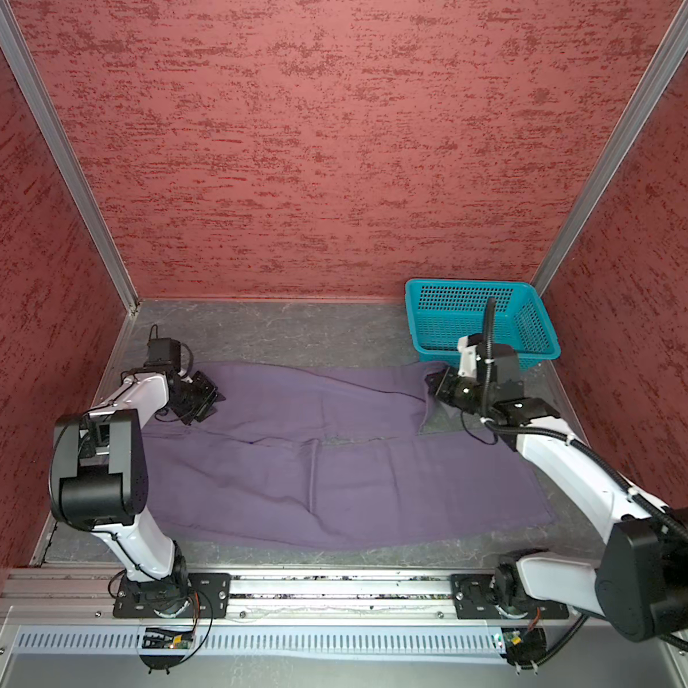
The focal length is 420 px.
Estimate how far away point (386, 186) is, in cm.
97.9
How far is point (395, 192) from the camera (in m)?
0.99
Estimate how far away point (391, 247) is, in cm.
112.4
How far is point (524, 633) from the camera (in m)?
0.73
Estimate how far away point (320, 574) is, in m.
0.79
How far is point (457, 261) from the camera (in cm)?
115.9
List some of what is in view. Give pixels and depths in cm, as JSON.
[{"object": "right connector board", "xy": [525, 648], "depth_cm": 74.5}, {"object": "white slotted cable duct", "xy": [24, 640], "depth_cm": 71.5}, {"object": "aluminium front rail", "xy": [28, 595], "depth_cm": 76.4}]
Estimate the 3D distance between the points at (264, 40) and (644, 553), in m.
0.93
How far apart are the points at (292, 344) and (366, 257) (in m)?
0.32
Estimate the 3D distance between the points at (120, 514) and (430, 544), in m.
0.60
